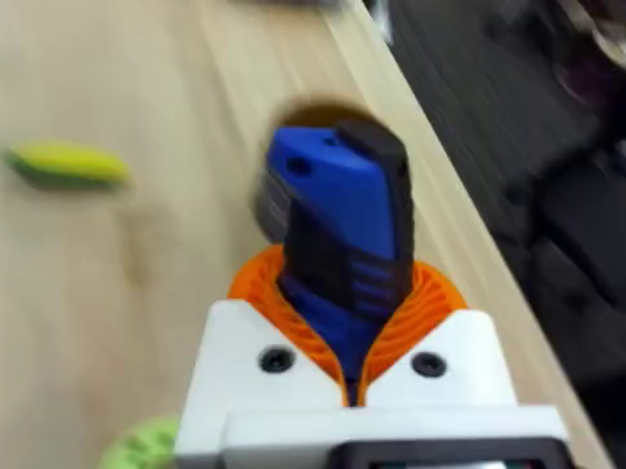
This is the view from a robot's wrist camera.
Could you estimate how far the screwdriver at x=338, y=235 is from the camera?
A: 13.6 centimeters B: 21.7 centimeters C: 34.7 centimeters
A
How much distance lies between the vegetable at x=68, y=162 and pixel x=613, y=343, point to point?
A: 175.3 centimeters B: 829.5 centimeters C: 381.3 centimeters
A
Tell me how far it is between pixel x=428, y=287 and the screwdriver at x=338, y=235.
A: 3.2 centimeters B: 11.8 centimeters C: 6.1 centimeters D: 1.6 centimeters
A
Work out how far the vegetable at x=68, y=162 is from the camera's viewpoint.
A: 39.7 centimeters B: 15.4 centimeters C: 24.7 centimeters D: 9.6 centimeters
A
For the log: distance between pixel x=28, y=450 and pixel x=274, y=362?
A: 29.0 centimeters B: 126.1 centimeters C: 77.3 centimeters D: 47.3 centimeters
A
